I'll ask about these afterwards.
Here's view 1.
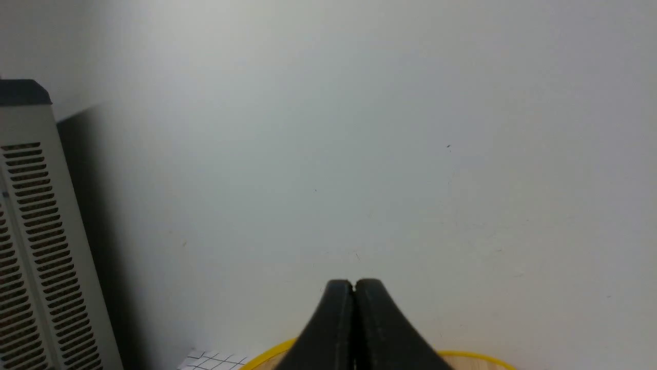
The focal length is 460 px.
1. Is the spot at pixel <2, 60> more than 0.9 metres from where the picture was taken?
no
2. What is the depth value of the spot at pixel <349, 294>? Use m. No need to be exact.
0.10
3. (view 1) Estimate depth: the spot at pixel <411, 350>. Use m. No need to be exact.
0.08
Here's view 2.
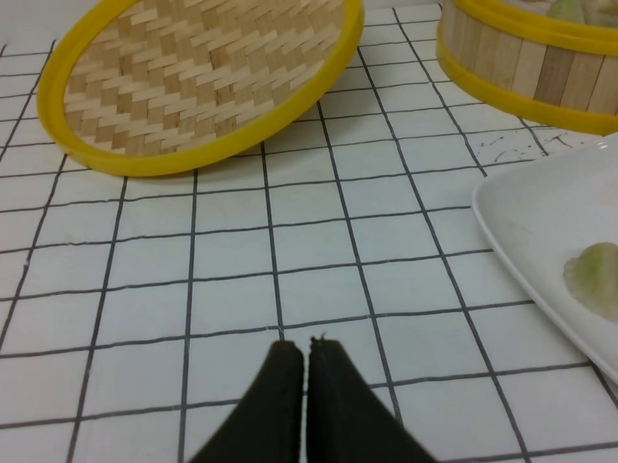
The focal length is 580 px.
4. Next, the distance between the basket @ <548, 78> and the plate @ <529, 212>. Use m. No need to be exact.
0.12
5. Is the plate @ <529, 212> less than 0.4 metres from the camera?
yes
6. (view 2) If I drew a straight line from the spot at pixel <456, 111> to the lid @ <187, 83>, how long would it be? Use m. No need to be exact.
0.20
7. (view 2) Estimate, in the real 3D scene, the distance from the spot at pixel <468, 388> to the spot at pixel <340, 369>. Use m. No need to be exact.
0.18
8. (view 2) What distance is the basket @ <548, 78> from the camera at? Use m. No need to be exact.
0.40
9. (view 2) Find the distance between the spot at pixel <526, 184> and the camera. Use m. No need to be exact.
0.34
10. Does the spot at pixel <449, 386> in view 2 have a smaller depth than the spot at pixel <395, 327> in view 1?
no
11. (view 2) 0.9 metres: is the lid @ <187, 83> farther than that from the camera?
no
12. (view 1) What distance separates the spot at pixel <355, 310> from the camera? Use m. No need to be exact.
0.10
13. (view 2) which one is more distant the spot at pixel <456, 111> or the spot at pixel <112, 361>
spot at pixel <456, 111>
